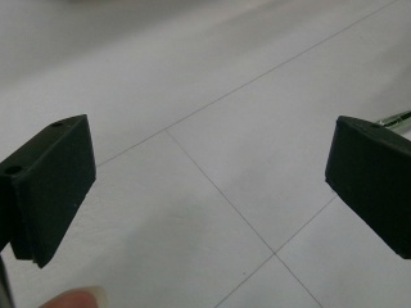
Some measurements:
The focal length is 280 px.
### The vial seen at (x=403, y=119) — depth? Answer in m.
About 0.183 metres from the camera.

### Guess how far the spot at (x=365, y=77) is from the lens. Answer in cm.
It's roughly 21.7 centimetres from the lens.

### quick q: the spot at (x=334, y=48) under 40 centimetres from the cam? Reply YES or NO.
YES.

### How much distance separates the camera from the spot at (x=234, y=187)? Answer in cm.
It's roughly 15.4 centimetres from the lens.

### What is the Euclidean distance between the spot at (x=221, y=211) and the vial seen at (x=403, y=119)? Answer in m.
~0.135 metres

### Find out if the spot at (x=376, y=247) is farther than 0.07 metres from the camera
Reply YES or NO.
YES.

